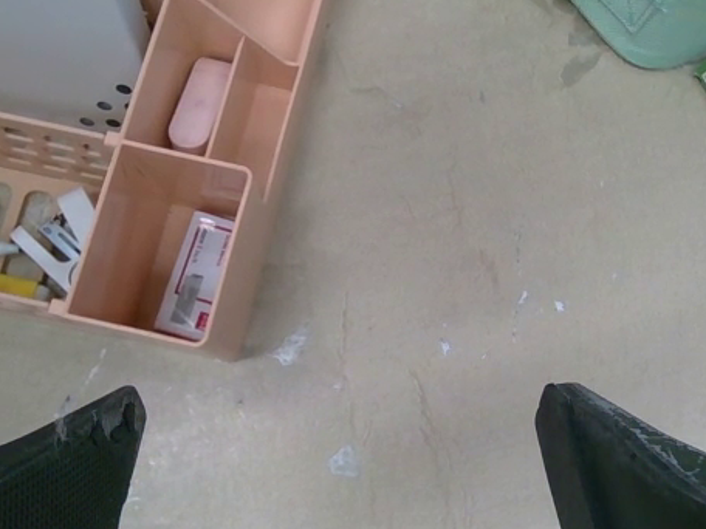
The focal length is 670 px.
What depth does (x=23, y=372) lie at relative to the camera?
371mm

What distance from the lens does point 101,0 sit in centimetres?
30.2

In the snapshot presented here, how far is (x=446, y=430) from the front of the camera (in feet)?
1.197

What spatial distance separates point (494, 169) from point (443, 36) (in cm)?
9.2

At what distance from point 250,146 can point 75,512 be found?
29.0cm

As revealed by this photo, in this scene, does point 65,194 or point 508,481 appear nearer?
point 508,481

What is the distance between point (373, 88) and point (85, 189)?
178 mm

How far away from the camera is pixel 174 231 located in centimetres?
37.9

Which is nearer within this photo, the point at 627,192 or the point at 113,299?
the point at 113,299

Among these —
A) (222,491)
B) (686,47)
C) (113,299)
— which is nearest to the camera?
(113,299)

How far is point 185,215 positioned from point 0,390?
0.451 ft

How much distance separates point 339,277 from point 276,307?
0.040 metres

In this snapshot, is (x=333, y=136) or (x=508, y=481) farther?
(x=333, y=136)

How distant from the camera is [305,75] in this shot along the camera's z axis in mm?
376

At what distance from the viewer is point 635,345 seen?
1.232ft

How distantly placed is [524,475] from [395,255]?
143 millimetres

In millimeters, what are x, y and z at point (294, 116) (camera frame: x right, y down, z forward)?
(-32, -82, 378)

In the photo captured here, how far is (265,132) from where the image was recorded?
0.387 metres

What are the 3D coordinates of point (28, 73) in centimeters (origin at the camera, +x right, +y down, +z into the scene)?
(-16.5, -9.7, 35.0)

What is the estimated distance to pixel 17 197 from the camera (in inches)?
15.27

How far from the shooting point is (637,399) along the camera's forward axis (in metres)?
0.369

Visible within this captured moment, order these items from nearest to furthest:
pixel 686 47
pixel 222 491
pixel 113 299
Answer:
pixel 113 299 → pixel 222 491 → pixel 686 47

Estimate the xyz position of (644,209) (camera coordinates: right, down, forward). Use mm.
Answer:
(177, -33, 394)
